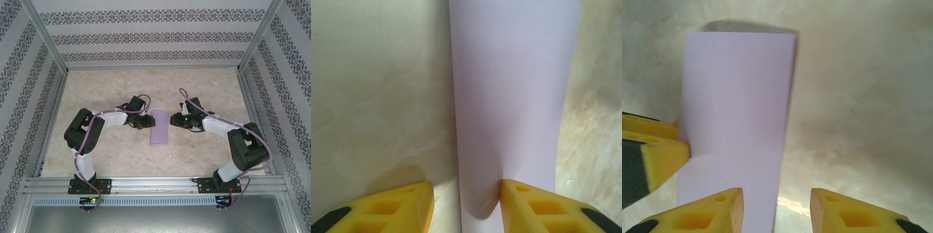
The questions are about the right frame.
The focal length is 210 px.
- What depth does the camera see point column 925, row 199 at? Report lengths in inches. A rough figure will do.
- Roughly 4 in
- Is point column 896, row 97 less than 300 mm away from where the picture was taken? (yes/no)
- Yes
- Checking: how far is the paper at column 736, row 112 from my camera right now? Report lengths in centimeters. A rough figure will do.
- Roughly 16 cm
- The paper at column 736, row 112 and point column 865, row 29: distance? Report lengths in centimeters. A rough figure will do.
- Roughly 10 cm
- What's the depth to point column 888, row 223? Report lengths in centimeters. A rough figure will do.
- Roughly 6 cm
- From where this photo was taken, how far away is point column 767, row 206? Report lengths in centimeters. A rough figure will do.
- Roughly 15 cm
